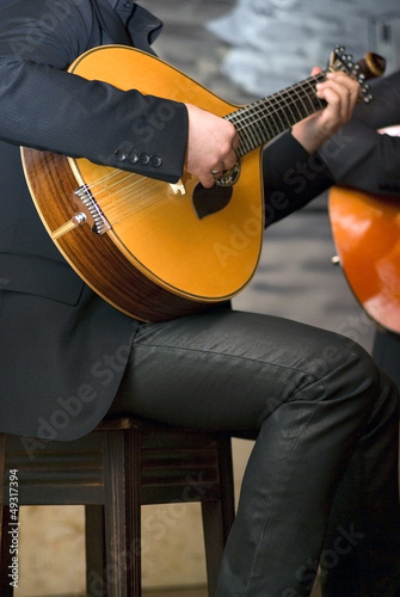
Find the real distance, not the image one, between the guitar bridge seen at x=92, y=210 and the guitar fretboard seen at x=275, y=114. Report lengths in metres. Close to 0.44 meters.
Please report the distance between the lens and the guitar fretboard. Report lengths in metres. Estimated at 2.02 meters.
Report the depth value at the guitar bridge. Report lengths in metres. Looks like 1.73 meters.
Measure how far the point at x=60, y=104 and the point at x=307, y=380 are from each other. Report lengths in metres. It's about 0.54 meters.
Using depth, how far is the point at x=128, y=374 from the point at x=213, y=352 (metres)? 0.14 meters
